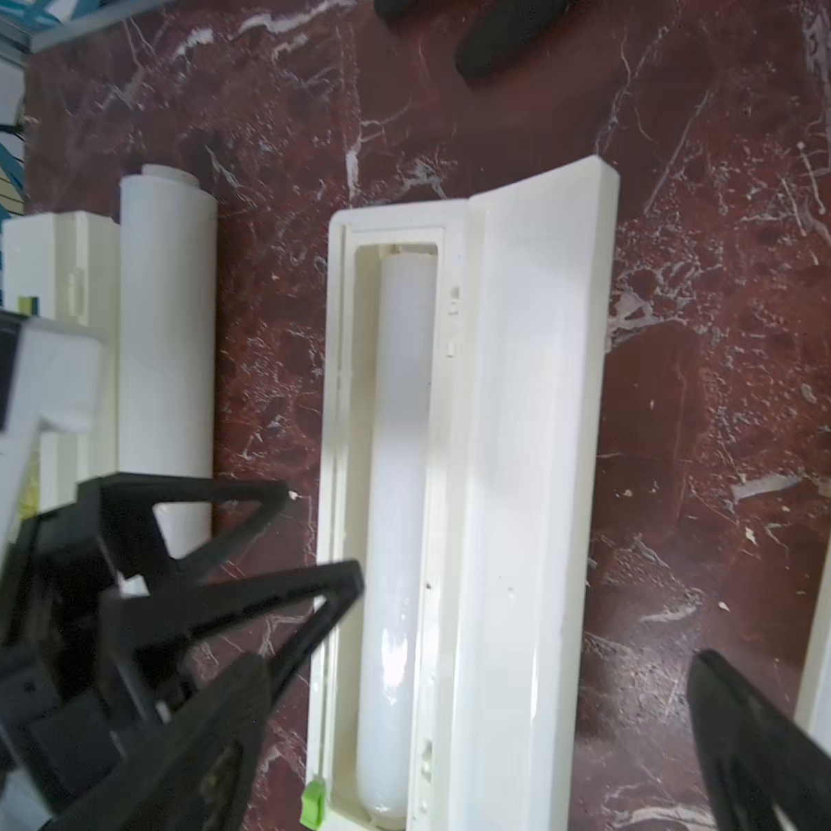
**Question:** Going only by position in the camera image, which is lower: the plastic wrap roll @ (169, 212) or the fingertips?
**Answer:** the fingertips

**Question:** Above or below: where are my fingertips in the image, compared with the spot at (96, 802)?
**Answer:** above

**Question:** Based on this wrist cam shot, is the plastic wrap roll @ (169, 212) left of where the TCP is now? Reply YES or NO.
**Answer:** YES

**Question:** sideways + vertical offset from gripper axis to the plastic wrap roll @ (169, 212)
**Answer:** 0.237m left / 0.054m up

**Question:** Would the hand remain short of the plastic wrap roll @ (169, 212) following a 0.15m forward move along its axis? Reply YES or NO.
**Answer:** YES

